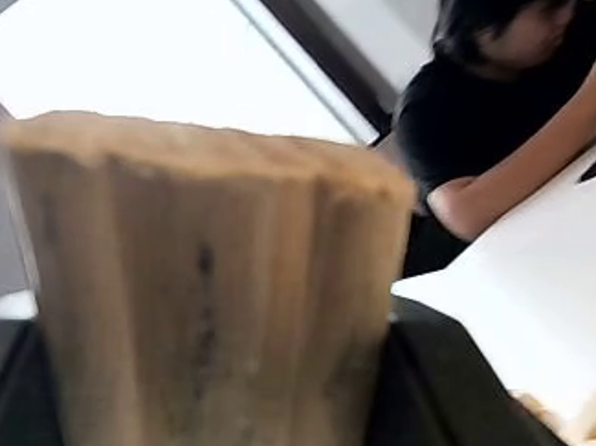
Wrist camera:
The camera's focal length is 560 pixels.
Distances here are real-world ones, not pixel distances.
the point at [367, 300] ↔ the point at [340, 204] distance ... 14 millimetres
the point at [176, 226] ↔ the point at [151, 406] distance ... 25 millimetres
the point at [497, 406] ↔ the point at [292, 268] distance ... 27 millimetres
